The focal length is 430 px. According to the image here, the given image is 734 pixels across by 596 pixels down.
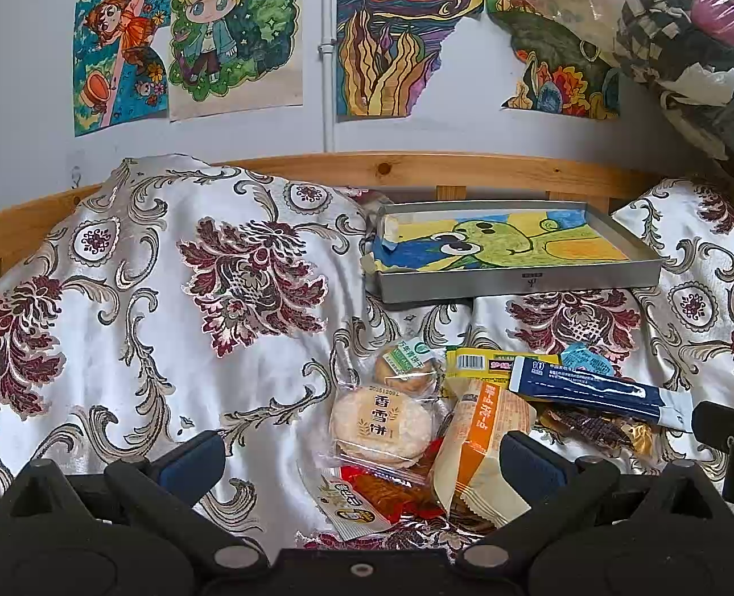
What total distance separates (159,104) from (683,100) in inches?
34.01

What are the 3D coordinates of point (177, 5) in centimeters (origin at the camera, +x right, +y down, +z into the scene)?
(-34.9, -55.9, 60.3)

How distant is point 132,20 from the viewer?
0.610 metres

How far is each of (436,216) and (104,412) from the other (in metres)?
0.536

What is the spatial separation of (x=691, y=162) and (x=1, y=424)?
1.068m

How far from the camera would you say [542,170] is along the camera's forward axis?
24.57 inches

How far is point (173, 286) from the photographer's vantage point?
0.377m

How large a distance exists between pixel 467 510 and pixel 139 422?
23.9 cm

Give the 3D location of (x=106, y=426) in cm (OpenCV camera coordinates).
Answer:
(-18.9, 9.0, 25.7)

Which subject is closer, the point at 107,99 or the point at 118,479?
the point at 118,479

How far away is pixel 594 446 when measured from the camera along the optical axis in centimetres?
27.8

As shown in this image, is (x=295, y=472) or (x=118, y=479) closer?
(x=118, y=479)

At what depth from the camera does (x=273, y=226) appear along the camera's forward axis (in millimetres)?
476

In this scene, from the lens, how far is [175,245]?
1.302ft

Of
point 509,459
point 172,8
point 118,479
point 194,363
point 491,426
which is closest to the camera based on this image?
point 118,479

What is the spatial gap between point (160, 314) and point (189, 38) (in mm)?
580

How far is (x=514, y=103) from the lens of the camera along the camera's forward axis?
25.67 inches

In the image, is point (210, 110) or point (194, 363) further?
point (210, 110)

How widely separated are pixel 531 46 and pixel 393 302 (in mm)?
539

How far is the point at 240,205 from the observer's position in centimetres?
47.2

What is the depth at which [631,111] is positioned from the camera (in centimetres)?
63.0

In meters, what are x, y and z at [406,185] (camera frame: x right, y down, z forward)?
(0.061, -0.175, 0.647)

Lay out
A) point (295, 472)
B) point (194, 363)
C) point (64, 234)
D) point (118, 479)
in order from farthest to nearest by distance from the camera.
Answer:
point (64, 234) → point (194, 363) → point (295, 472) → point (118, 479)
